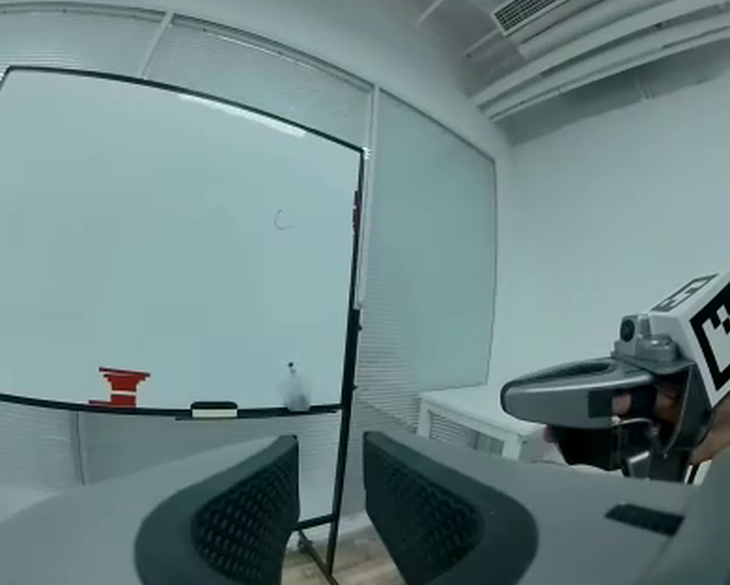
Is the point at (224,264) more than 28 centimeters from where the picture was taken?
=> yes
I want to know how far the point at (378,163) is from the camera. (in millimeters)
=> 1361 millimeters
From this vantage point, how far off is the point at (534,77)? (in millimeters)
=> 1580 millimeters
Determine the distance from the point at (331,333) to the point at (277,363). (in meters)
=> 0.194 meters
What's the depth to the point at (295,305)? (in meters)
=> 0.801 meters
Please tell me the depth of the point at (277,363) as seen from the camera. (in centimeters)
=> 76.2 centimeters
